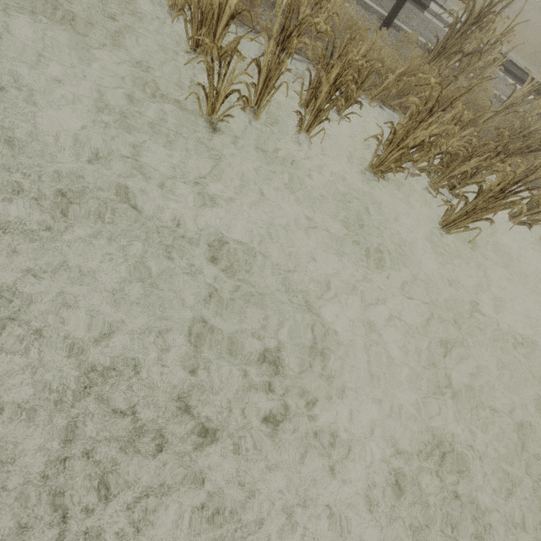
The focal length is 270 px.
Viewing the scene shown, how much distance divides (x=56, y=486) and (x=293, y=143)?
5.07 m

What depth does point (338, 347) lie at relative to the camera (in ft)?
11.3

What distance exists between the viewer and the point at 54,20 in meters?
3.60

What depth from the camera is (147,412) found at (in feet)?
7.76

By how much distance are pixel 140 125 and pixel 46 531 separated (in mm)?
4051

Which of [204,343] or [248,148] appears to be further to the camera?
[248,148]

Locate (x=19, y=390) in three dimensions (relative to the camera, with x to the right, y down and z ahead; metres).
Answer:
(-1.94, 0.93, 2.09)

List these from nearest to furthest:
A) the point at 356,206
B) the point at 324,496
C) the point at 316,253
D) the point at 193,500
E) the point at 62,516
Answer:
the point at 62,516, the point at 193,500, the point at 324,496, the point at 316,253, the point at 356,206

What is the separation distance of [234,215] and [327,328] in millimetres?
1915

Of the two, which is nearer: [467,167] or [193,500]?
[193,500]

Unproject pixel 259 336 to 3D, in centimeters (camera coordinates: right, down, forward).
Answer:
(-13, 75, 306)

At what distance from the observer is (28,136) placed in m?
2.87

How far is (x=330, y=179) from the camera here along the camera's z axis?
186 inches

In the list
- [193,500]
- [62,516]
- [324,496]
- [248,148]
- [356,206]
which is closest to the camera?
[62,516]

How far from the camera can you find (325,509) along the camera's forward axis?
263 cm

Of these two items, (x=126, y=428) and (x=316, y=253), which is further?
(x=316, y=253)

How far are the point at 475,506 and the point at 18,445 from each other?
4822 millimetres

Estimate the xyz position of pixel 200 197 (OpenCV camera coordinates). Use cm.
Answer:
(-90, -94, 348)

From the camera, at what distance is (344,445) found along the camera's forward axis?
297 centimetres

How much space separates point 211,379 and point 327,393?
136 centimetres

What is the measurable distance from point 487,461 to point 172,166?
18.9 ft

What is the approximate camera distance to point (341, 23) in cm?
585

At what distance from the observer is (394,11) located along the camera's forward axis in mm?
6781
